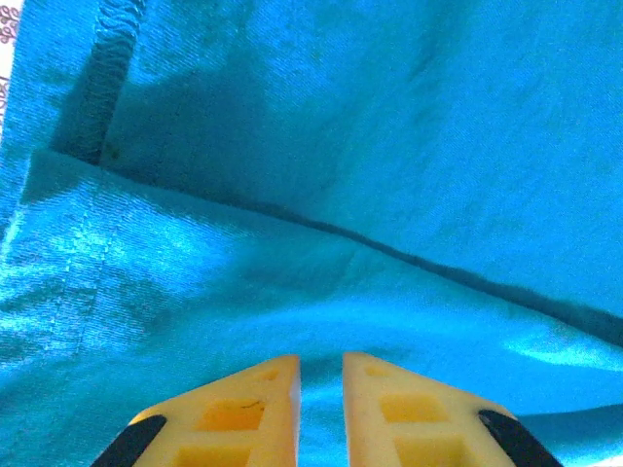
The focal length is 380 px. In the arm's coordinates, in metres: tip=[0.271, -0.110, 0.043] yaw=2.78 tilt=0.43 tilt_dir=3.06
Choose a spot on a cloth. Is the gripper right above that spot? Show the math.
Cloth: pixel (245, 184)
Spot straight below the gripper: (290, 325)
Gap right in the image ≈ -0.010 m
Gap up in the image ≈ 0.044 m
Image right, in the arm's axes = (cos(yaw), sin(yaw)) = (cos(2.78), sin(2.78)) = (-0.935, 0.354)
Image up, in the arm's axes = (-sin(yaw), cos(yaw)) = (-0.354, -0.935)
Move = gap right × image right + gap up × image up = -0.010 × (-0.935, 0.354) + 0.044 × (-0.354, -0.935) = (-0.006, -0.045) m
Target = tip + move = (0.271, -0.110) + (-0.006, -0.045) = (0.265, -0.155) m
Length of the move = √((-0.006)² + (-0.045)²) = 0.045 m
Lined up (within 0.02 m)? 0.045 ≥ 0.02, so no
